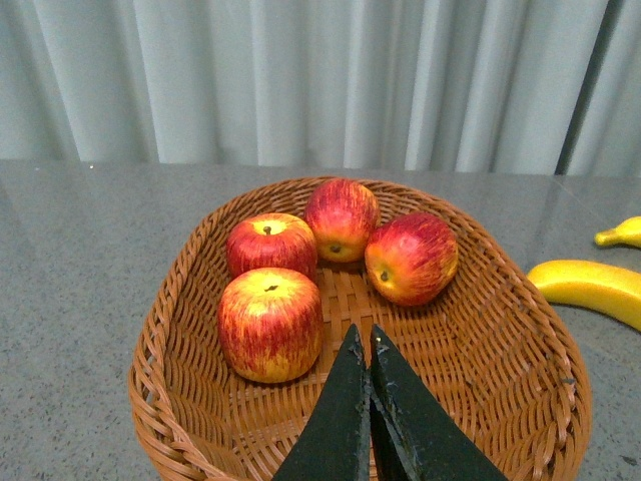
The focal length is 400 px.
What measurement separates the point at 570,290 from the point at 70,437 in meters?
0.387

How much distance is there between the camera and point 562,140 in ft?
2.019

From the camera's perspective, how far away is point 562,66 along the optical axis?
0.563 m

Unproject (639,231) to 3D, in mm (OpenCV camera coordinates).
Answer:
(348, -16, 432)

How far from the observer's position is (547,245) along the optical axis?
448 mm

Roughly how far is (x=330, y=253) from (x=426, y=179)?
0.324m

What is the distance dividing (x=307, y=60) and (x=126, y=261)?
399 mm

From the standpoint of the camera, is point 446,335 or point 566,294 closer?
point 446,335

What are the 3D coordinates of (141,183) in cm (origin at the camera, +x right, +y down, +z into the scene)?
(-26.0, -9.1, 57.9)

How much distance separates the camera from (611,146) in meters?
0.638

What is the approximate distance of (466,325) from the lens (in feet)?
0.955

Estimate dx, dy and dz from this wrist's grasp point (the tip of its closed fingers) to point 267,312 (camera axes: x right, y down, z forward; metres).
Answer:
(-0.039, 0.016, 0.128)

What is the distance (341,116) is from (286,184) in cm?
27.9

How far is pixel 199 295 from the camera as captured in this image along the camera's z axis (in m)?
0.282

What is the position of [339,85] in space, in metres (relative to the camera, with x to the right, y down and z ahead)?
(0.029, -0.247, 0.613)

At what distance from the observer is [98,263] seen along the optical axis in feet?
1.311

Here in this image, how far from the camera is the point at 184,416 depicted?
0.622 feet

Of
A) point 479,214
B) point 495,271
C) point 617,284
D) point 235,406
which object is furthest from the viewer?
point 479,214

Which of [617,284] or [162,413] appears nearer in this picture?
[162,413]

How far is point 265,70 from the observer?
0.574 m

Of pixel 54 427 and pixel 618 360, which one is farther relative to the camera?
pixel 618 360

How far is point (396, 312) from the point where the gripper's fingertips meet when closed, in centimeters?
23.1

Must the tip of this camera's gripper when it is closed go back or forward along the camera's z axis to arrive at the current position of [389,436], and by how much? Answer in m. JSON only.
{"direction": "back", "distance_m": 0.028}

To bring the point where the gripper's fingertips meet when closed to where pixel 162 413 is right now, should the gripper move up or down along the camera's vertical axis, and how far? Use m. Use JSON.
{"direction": "down", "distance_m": 0.053}

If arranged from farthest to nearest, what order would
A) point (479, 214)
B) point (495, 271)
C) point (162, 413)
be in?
point (479, 214) > point (495, 271) > point (162, 413)

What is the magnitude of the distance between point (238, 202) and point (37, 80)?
1.679ft

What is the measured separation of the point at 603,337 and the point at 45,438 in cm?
40.4
